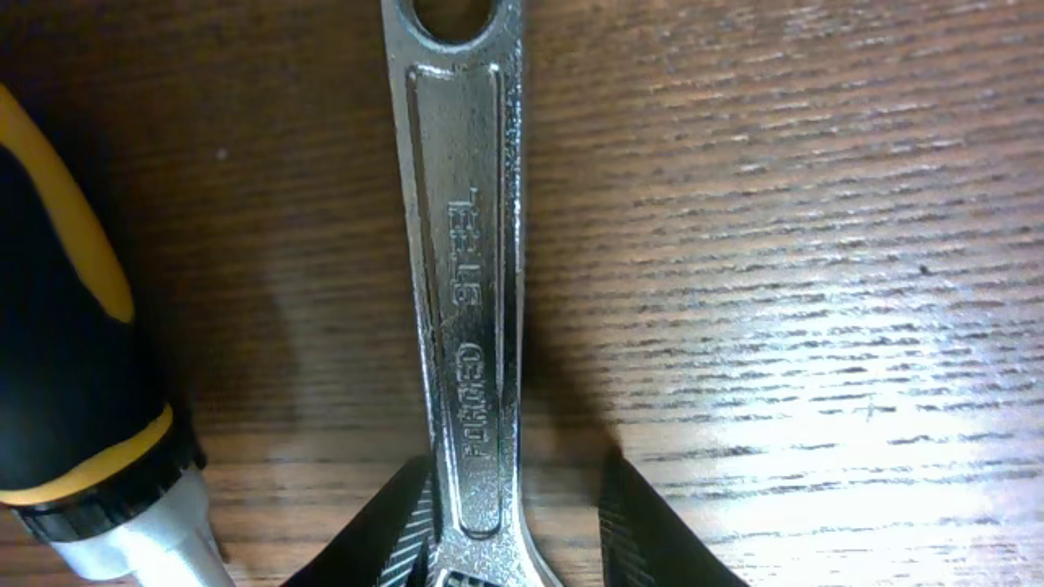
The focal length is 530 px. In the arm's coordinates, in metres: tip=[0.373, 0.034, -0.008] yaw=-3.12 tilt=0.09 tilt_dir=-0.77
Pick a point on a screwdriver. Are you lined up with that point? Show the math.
Screwdriver: at (103, 488)
Spot straight below the gripper: (516, 481)
Offset right in the image ≈ -0.062 m
Offset up in the image ≈ 0.009 m
Image right, in the arm's axes = (cos(yaw), sin(yaw)) = (cos(-3.12), sin(-3.12)) = (-1.000, -0.022)
Image up, in the arm's axes = (-sin(yaw), cos(yaw)) = (0.022, -1.000)
Move = offset right × image right + offset up × image up = -0.062 × (-1.000, -0.022) + 0.009 × (0.022, -1.000) = (0.062, -0.008) m
Goal = tip + move = (0.373, 0.034) + (0.062, -0.008) = (0.435, 0.026) m
Length of the move = √(0.062² + (-0.008)²) = 0.063 m
Lined up (within 0.02 m)? 0.063 ≥ 0.02, so no
